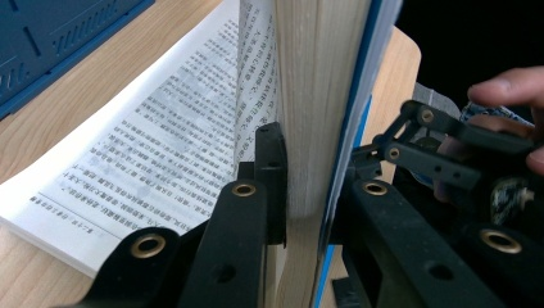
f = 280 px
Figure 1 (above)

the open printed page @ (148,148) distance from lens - 21 cm
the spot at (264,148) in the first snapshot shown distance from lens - 10 cm
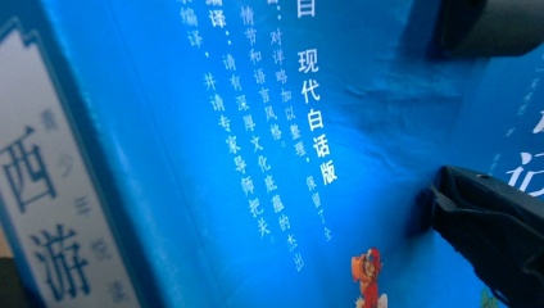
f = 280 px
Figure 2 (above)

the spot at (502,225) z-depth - 6 cm
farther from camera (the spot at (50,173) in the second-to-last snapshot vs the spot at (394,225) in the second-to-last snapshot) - The spot at (50,173) in the second-to-last snapshot
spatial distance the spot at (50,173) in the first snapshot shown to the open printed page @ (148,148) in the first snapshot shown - 6 cm
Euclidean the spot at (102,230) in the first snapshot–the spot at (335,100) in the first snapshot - 18 cm
